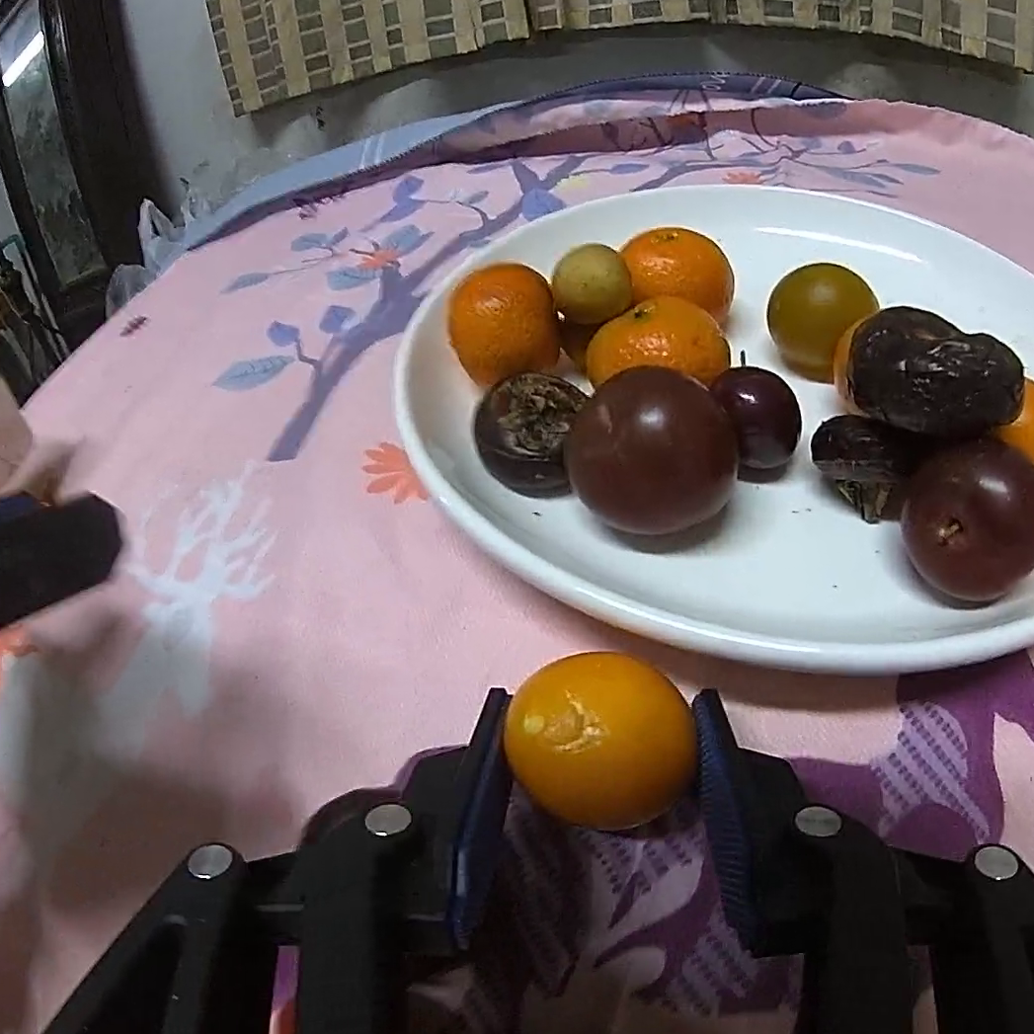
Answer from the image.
If you push the dark wrinkled fruit at x=922, y=377 toward the centre of the photo, on which side of it are you, right or left?
A: left
B: right
B: right
Horizontally speaking, is the orange at x=598, y=729 between the dark wrinkled fruit at x=922, y=377 and the left edge of the image?
A: yes
B: no
A: yes
Which way should the wrist camera pan, right or left, to bring the white plate at x=790, y=582 to the middle of the image?
A: right
B: left
A: right
Which is nearer to bumping into the bottom border of the picture: the orange at x=598, y=729 or the dark wrinkled fruit at x=922, y=377?
A: the orange
B: the dark wrinkled fruit
A: the orange
